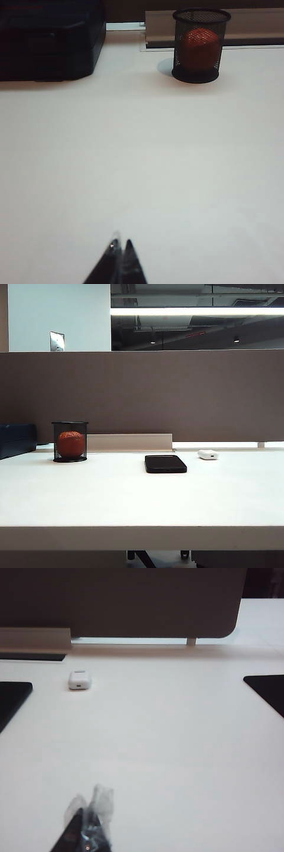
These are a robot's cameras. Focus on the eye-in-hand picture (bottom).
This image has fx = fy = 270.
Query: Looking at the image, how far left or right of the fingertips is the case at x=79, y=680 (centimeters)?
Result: 6.0 left
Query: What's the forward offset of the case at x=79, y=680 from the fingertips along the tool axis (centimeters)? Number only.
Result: 40.0
